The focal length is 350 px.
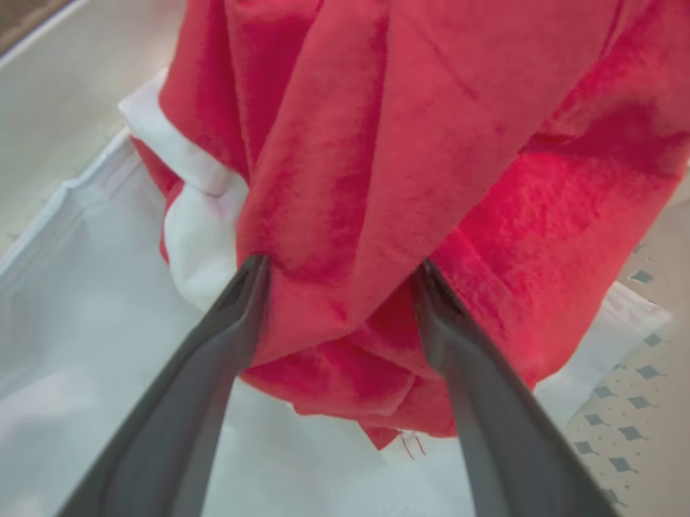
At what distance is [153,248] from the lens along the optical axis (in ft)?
0.408

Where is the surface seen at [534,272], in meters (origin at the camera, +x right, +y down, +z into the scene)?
(0.055, 0.004, 0.106)

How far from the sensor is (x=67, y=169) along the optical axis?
0.093m

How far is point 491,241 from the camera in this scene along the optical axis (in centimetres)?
10.7

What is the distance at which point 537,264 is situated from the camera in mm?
106

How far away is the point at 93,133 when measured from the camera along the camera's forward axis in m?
0.094

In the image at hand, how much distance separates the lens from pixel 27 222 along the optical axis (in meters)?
0.091

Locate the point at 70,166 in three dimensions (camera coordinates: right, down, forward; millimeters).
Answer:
(-77, -26, 93)

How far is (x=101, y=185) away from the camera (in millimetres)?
102

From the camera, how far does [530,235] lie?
0.106 metres

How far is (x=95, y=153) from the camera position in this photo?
9.7cm

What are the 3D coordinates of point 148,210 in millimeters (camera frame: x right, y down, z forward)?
(-68, -17, 119)
